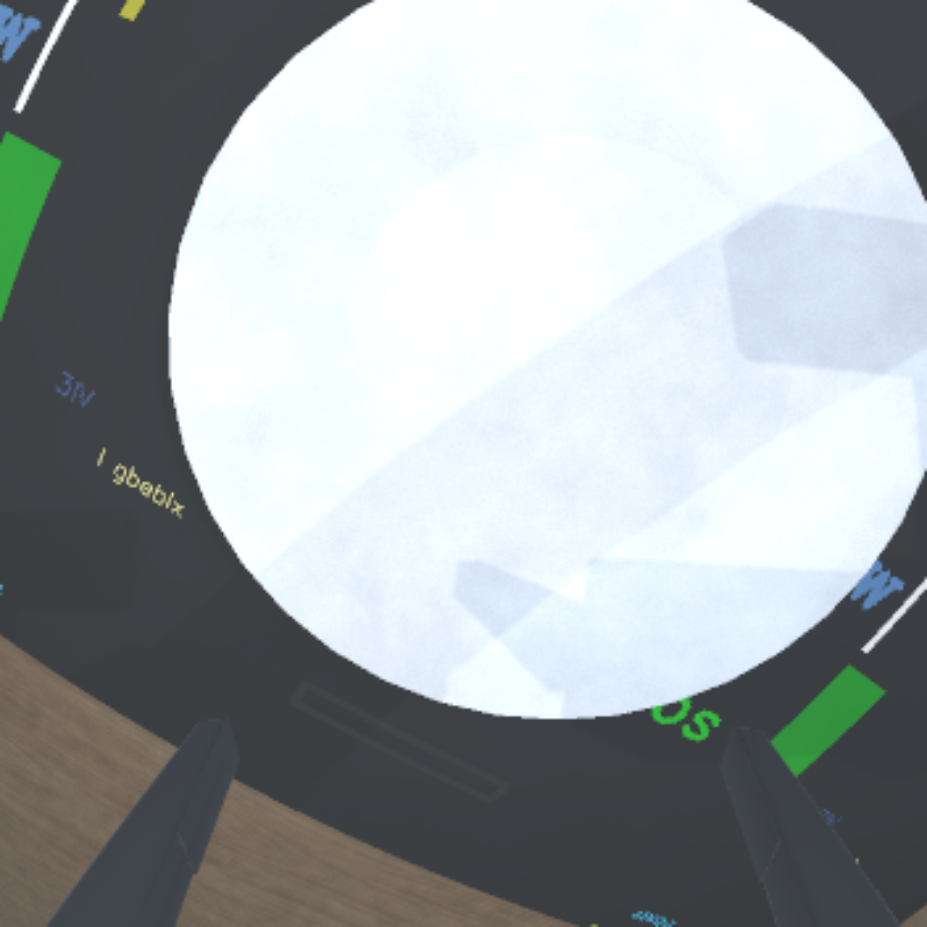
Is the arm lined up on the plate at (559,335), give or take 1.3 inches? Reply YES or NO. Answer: NO
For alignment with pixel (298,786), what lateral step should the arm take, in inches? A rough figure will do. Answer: It comes to 3 inches to the left.
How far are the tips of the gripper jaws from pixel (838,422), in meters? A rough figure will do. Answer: Looks like 0.15 meters.
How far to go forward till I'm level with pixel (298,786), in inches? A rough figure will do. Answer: Around 4 inches to go.
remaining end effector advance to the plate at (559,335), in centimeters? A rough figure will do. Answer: Around 10 centimeters to go.
